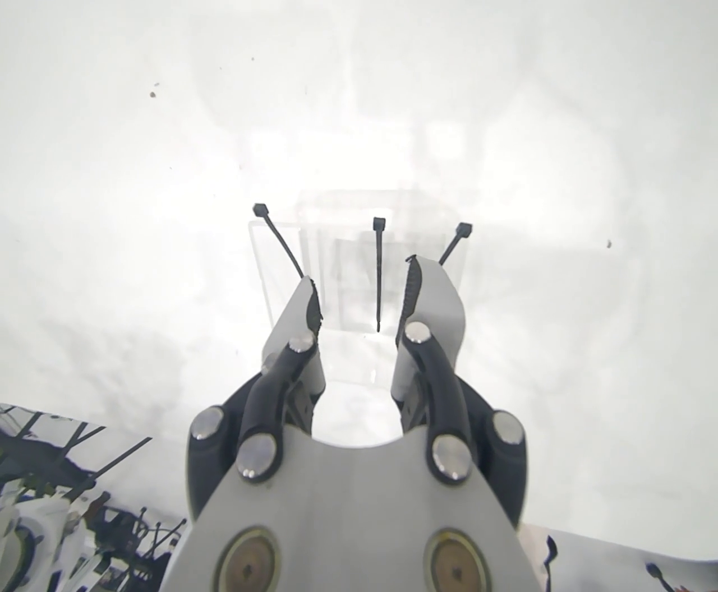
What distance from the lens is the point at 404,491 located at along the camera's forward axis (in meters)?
0.052

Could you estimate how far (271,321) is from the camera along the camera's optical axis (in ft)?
0.639

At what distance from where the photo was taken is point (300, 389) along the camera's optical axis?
7.6 centimetres

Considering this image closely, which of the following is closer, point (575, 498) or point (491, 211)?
point (491, 211)

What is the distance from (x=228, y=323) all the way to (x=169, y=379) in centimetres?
12.9

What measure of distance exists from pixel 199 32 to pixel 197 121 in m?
0.037

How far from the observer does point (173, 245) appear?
174 millimetres

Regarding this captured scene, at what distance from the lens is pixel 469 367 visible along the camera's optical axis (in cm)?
17.5

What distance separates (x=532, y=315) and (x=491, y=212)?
0.224ft

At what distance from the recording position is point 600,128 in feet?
0.346

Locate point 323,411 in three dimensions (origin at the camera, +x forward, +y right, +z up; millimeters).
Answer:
(234, -51, -127)

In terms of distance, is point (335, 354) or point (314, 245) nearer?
point (314, 245)

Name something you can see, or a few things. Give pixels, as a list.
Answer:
- clear holder (330, 212)

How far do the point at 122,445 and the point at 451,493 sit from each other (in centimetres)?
290.3

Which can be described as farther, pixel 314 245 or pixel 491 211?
pixel 314 245

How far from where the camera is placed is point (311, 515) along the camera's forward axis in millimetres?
48

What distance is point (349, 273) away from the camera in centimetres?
16.1

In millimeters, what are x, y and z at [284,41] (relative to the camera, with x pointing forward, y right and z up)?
(108, -40, 102)
